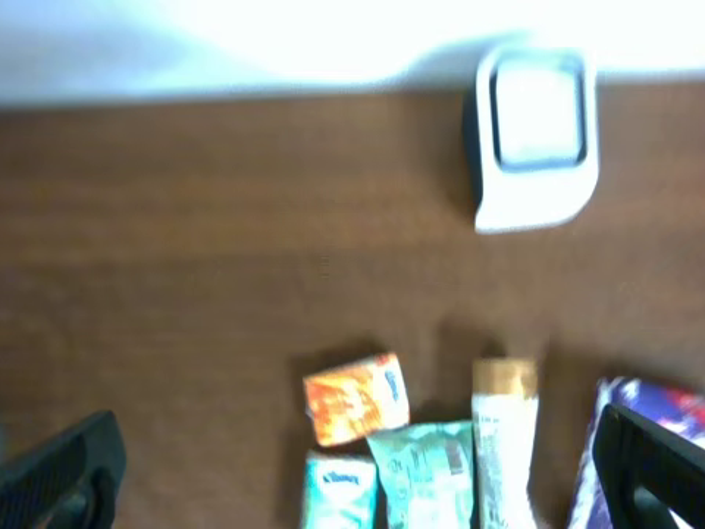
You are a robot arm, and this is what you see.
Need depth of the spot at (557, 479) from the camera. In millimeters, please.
375 mm.
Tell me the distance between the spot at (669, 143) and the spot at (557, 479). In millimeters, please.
320 mm.
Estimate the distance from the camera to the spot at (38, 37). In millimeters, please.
365 mm.
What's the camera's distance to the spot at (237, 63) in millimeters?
408 mm.
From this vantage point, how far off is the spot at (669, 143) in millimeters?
434 mm.
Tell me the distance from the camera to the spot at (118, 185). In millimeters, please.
430 mm.
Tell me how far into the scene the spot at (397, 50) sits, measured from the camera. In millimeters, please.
402 mm.
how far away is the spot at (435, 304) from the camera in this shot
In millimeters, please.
405 mm.
